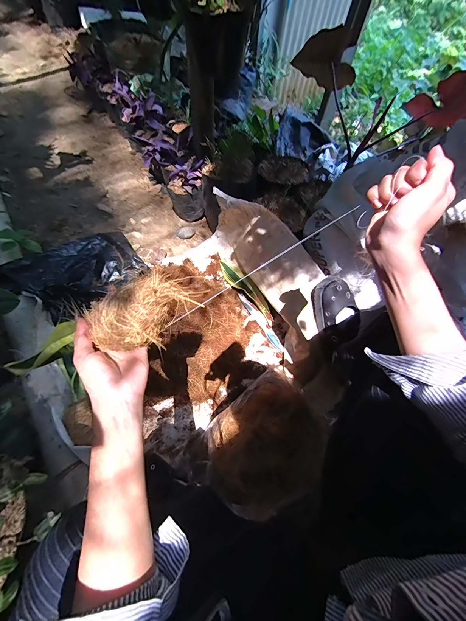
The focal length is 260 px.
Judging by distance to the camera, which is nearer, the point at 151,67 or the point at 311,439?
the point at 311,439

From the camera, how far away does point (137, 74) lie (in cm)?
112.9

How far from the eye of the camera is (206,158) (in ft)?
2.85

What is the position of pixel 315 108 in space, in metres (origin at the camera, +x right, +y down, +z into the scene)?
(0.376, -0.919, 1.175)

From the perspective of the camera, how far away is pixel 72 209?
1.00 m

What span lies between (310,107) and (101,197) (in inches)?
40.22

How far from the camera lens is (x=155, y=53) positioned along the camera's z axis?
4.072 feet

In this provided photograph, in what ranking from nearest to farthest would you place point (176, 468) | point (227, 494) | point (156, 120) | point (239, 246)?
point (227, 494) → point (176, 468) → point (239, 246) → point (156, 120)

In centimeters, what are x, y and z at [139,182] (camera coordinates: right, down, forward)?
(-40.2, -54.7, 110.2)

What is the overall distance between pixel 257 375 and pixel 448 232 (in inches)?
21.04

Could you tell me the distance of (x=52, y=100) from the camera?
1.39 m

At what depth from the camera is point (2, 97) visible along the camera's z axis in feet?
4.58

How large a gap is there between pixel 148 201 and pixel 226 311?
634 millimetres

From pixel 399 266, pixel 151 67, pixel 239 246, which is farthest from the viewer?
pixel 151 67

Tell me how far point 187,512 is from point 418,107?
4.334 feet

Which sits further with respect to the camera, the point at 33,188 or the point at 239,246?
the point at 33,188

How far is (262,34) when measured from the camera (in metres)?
1.44

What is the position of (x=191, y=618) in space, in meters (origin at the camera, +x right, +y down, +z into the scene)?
(-0.040, 0.294, 0.246)

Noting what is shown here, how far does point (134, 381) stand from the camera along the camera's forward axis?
26.8cm

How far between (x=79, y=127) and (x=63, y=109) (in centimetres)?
21.6

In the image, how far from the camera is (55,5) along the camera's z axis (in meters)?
1.66

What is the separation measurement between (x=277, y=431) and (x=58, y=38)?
271.7 cm

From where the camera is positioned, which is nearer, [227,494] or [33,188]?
[227,494]
